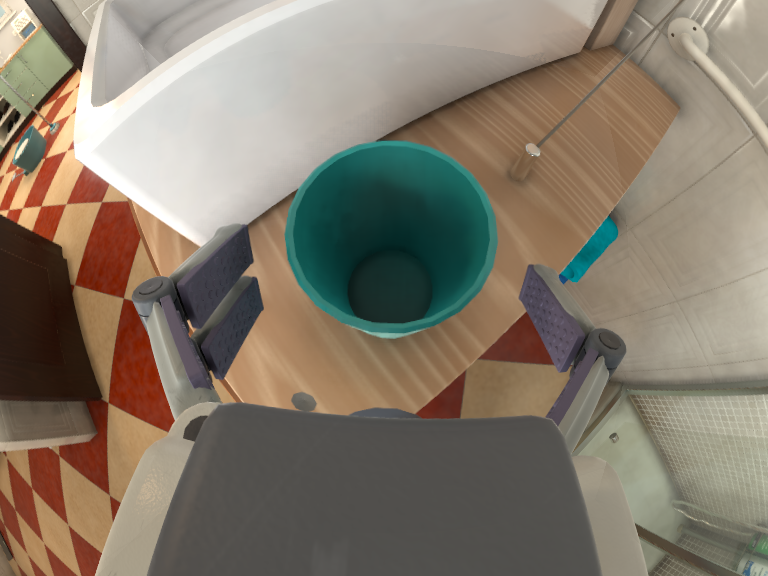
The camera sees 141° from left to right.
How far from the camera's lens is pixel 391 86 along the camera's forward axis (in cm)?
17.7

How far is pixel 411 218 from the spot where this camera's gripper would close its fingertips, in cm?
4.3

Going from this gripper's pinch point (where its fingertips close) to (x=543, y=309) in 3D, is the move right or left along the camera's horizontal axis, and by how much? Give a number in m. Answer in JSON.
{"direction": "right", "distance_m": 0.060}

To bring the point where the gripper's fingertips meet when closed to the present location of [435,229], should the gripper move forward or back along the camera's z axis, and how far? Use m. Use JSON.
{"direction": "forward", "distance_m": 0.022}

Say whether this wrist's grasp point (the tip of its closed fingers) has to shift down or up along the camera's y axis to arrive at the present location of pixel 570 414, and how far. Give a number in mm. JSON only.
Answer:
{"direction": "down", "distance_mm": 37}

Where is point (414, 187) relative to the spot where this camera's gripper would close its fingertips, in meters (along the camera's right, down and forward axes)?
(0.011, -0.039, 0.002)

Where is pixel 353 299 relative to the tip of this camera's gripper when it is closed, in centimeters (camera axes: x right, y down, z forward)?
(-2.1, 1.3, 6.2)

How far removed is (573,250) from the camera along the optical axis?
8.03 inches

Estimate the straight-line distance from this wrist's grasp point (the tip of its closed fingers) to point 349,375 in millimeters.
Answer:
83

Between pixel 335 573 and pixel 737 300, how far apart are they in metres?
0.73

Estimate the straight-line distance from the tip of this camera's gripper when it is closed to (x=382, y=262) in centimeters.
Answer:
6.8

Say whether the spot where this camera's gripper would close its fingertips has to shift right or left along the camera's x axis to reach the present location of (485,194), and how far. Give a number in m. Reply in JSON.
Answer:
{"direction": "right", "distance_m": 0.034}

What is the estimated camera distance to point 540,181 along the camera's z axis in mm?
219

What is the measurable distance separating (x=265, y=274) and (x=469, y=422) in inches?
7.91

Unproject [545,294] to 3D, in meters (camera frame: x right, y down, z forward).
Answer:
(0.063, 0.003, 0.110)

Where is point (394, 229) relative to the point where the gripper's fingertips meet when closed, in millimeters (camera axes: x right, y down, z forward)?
(4, -27, 43)

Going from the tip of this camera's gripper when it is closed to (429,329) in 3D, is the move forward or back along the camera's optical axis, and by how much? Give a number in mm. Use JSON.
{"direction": "forward", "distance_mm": 59}

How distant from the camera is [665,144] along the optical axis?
1.085 feet

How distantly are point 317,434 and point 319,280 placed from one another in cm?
10.8

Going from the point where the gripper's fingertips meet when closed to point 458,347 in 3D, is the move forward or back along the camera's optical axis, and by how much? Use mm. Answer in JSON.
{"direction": "forward", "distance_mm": 56}
